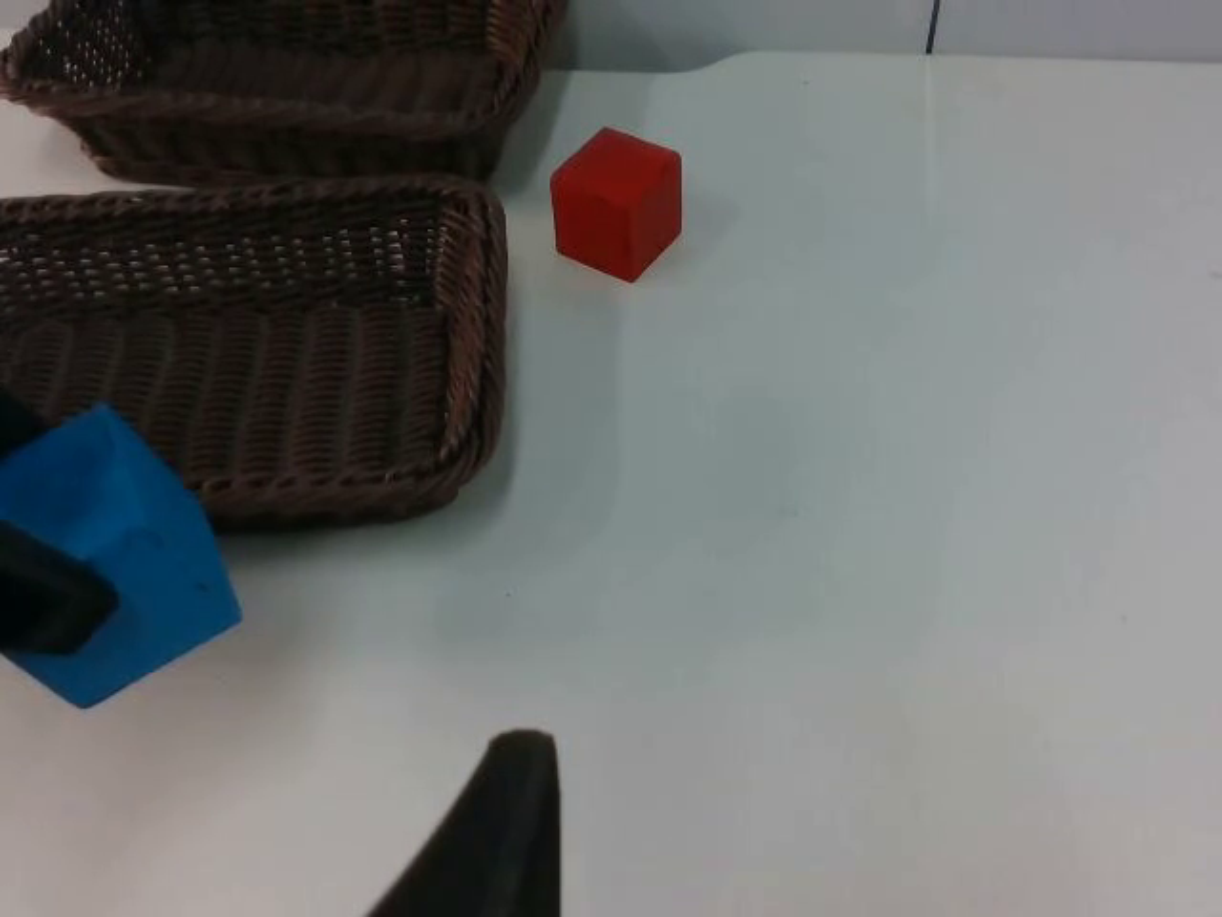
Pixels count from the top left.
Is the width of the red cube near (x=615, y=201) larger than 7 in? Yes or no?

no

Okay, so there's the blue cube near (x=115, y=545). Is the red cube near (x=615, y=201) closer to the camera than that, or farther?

farther

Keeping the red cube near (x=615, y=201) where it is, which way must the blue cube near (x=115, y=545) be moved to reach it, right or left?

right

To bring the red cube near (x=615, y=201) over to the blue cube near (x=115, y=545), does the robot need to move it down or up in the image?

down

